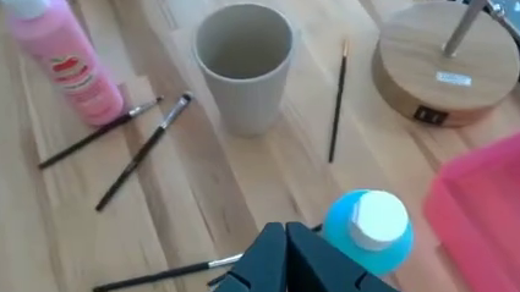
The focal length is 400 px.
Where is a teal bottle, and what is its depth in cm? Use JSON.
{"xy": [373, 229], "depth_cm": 19.8}
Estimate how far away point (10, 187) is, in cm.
39.4
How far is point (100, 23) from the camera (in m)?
0.477
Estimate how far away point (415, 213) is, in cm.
36.9
